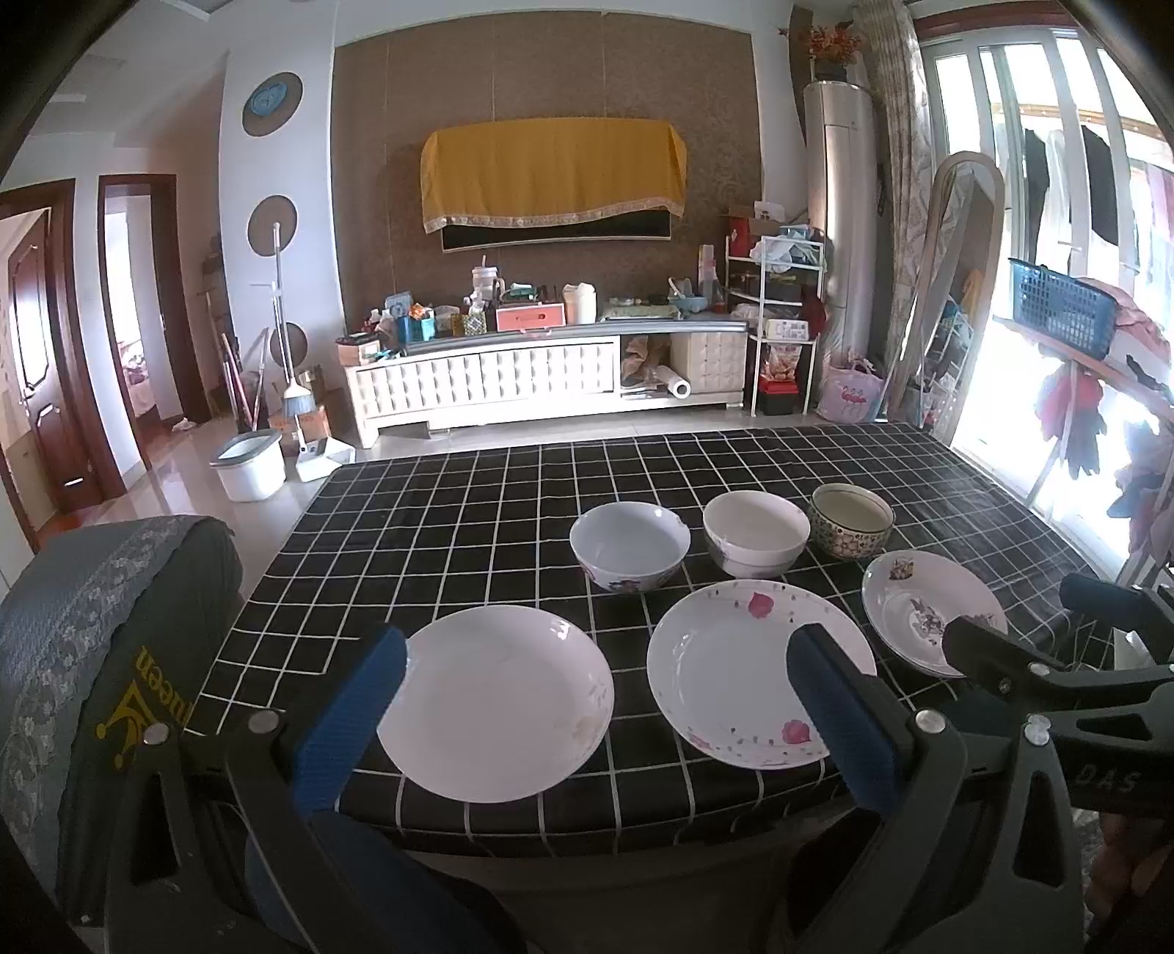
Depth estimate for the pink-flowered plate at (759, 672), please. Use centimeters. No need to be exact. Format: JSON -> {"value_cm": 33}
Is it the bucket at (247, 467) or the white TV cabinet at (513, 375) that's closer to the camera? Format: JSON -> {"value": "bucket"}
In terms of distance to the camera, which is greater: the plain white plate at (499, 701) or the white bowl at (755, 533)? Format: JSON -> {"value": "white bowl"}
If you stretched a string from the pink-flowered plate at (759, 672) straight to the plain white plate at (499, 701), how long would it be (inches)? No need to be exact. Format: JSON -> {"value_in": 8}
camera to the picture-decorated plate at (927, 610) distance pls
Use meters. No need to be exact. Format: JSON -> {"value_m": 0.36}
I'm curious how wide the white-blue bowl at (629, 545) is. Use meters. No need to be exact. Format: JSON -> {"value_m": 0.11}
